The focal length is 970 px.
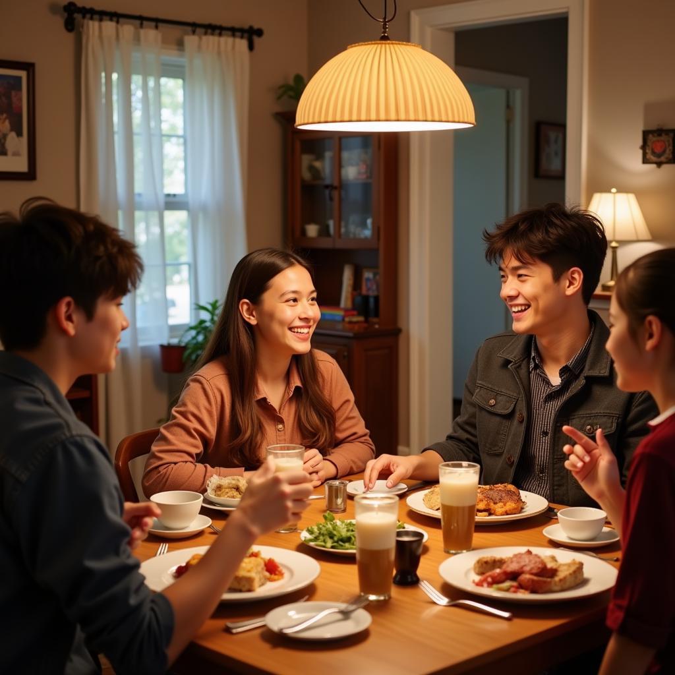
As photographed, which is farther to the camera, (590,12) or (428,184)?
(428,184)

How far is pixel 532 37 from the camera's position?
646 centimetres

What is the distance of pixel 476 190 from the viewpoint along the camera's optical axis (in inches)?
263

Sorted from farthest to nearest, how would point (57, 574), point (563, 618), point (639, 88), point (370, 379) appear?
1. point (370, 379)
2. point (639, 88)
3. point (563, 618)
4. point (57, 574)

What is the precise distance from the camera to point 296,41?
5641 mm

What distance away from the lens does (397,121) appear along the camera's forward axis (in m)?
2.08

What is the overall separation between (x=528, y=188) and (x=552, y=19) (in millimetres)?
1224

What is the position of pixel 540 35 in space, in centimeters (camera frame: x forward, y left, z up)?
(652, -137, 204)

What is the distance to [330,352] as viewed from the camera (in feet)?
16.6

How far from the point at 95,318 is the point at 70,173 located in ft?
11.3

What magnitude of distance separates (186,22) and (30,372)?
401 centimetres

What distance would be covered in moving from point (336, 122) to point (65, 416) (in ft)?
3.28

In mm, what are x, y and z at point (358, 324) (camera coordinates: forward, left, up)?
(5156, -111, 68)

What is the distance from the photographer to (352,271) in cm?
539

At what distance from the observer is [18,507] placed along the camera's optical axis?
132 centimetres

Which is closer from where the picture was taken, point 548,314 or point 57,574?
point 57,574

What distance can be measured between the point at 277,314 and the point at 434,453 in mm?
557

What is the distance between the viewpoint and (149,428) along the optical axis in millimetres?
5023

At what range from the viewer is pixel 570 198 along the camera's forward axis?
4.41 meters

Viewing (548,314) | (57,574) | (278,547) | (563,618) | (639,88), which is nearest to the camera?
(57,574)

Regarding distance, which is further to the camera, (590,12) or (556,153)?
(556,153)

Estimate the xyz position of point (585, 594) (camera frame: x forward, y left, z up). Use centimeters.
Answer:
(158, -41, -42)

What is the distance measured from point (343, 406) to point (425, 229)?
2.59 metres
